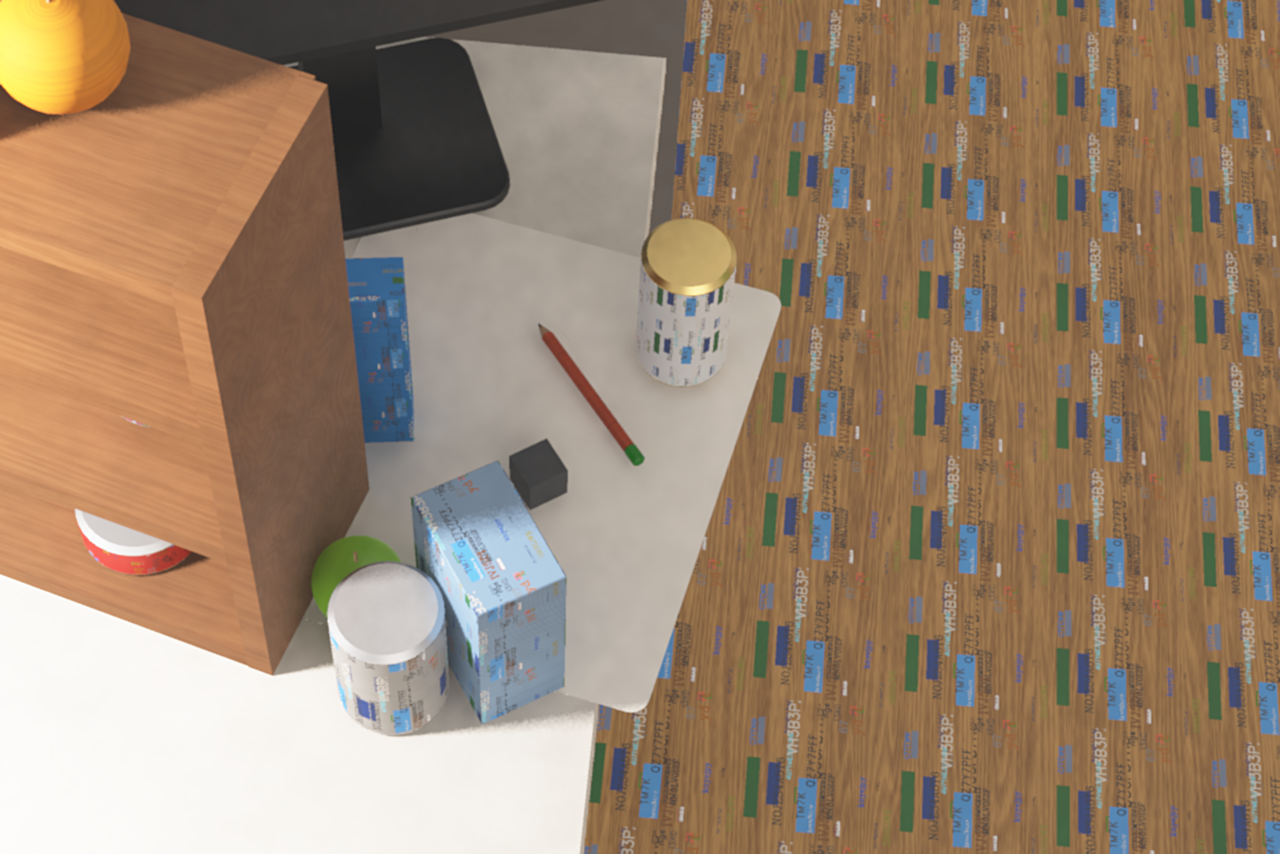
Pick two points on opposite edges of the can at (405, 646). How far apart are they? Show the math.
Actual span ≈ 7.2 cm
Edges: (332, 651), (446, 644)
Span in the image = √((446 - 332)² + (651 - 644)²) = 114 px
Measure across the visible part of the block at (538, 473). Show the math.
Actual span ≈ 3.9 cm
Edges: (526, 448), (550, 499)
Span in the image = √((550 - 526)² + (499 - 448)²) = 56 px
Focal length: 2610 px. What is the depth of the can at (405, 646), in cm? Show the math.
Distance = focal length · actual span / span in the image = 2610 · 7.2 / 114 = 164.8 cm
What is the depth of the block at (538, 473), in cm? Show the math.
Distance = focal length · actual span / span in the image = 2610 · 3.9 / 56 = 181.8 cm
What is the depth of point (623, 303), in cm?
192.0
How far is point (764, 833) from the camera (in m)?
2.72
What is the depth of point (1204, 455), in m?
2.99
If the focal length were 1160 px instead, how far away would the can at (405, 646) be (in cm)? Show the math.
Distance = focal length · actual span / span in the image = 1160 · 7.2 / 114 = 73.3 cm
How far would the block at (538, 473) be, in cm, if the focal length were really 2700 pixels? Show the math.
Distance = focal length · actual span / span in the image = 2700 · 3.9 / 56 = 188.0 cm
